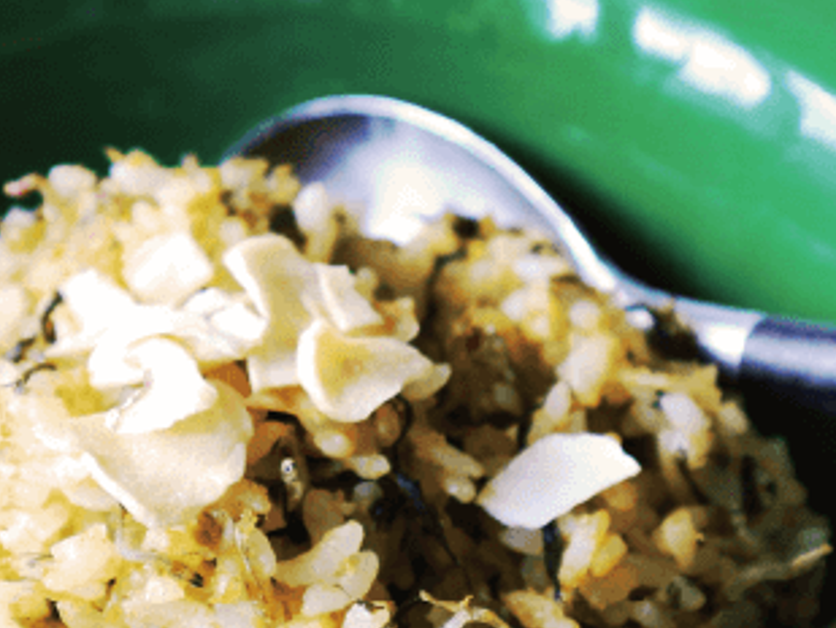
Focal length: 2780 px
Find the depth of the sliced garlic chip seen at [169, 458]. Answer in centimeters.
It's roughly 27.3 cm from the lens.
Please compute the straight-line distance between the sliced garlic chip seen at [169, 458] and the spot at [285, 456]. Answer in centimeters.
It comes to 1.4 cm.
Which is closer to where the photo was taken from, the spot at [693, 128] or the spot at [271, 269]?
The spot at [271, 269], I think.
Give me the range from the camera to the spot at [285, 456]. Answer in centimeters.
The spot at [285, 456] sits about 28.2 cm away.
